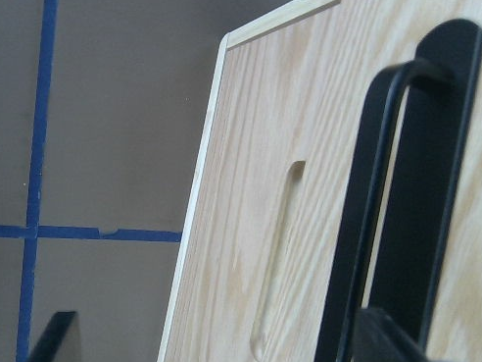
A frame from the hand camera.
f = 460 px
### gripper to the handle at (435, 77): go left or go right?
Right, I think.

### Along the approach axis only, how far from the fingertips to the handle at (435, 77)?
Approximately 3.6 centimeters.

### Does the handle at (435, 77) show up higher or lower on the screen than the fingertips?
The handle at (435, 77) is higher in the photo.

